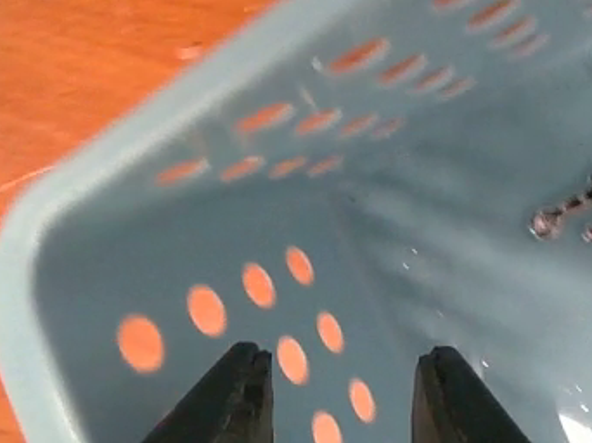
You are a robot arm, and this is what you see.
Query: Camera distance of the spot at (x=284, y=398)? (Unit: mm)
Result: Roughly 120 millimetres
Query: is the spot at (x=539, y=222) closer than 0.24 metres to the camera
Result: Yes
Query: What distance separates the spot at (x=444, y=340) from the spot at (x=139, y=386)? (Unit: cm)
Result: Roughly 7.7 centimetres
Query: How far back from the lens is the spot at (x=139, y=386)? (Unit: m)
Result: Roughly 0.098 metres
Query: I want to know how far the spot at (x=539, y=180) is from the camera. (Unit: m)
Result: Roughly 0.138 metres
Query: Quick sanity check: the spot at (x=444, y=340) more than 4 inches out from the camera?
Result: Yes
